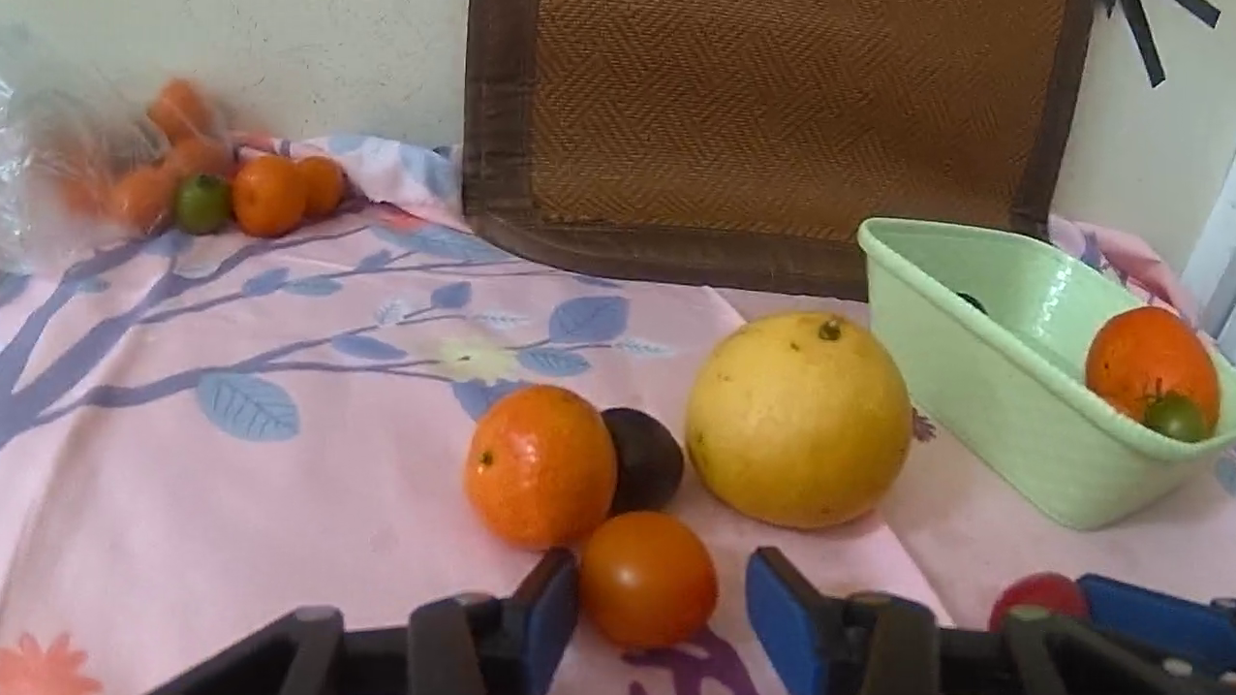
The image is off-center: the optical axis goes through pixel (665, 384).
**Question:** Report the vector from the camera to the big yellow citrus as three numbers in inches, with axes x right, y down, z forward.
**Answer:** (1.2, 0.2, 7.1)

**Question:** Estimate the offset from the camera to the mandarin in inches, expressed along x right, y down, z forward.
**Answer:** (-1.2, 0.6, 6.2)

